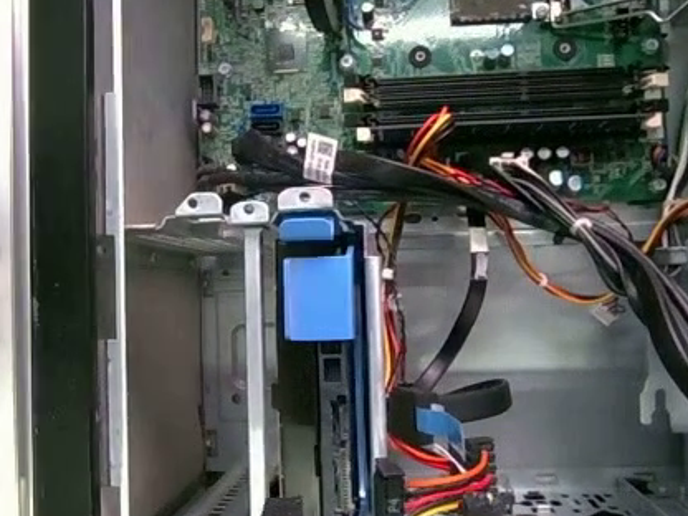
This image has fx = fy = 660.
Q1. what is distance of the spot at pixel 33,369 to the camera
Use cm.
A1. 19.4 cm

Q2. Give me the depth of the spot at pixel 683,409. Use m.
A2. 0.286 m

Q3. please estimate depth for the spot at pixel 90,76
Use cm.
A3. 20.0 cm

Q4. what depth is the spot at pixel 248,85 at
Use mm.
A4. 353 mm

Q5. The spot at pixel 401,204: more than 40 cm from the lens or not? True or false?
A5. false

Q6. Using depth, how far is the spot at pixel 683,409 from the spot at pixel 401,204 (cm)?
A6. 15.3 cm

